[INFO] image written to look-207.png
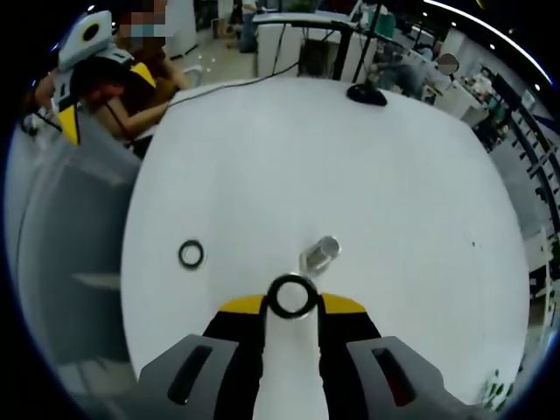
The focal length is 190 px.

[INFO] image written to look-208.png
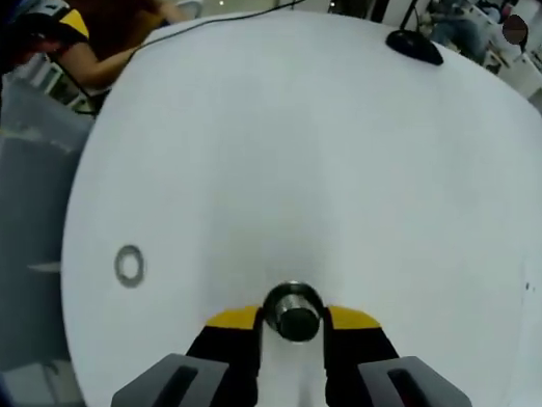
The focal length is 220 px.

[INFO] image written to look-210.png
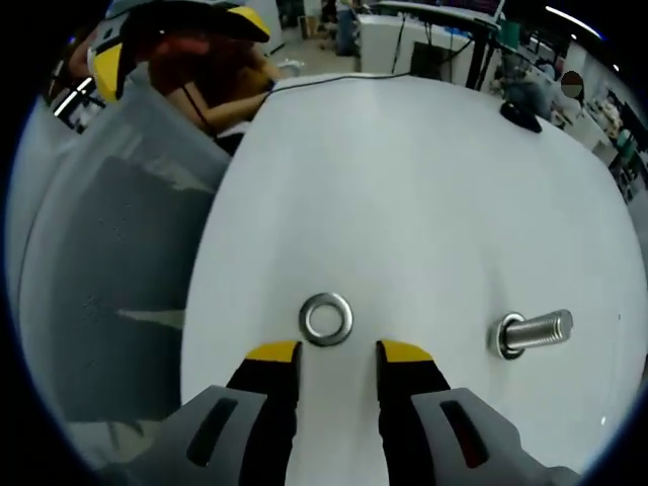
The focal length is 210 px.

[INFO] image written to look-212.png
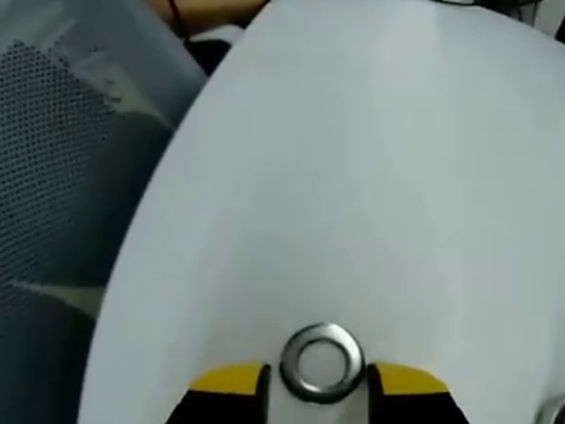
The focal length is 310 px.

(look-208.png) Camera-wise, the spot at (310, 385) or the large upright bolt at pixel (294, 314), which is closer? the large upright bolt at pixel (294, 314)
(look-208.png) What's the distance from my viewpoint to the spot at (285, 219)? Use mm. about 162 millimeters
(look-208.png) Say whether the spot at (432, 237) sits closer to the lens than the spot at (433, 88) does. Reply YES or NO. YES
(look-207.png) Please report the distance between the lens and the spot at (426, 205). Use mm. about 240 millimeters
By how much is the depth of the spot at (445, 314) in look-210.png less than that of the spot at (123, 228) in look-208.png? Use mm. 37 millimeters
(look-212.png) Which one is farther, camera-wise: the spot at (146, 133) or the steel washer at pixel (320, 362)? the spot at (146, 133)
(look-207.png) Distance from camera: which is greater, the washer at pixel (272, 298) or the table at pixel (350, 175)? the table
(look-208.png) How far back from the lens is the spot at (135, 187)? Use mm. about 176 millimeters
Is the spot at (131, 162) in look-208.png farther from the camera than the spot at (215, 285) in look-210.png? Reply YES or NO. YES
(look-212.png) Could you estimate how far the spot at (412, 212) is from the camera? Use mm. about 144 millimeters
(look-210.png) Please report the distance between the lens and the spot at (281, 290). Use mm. about 145 millimeters
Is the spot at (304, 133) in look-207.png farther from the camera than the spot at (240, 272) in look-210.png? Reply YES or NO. YES
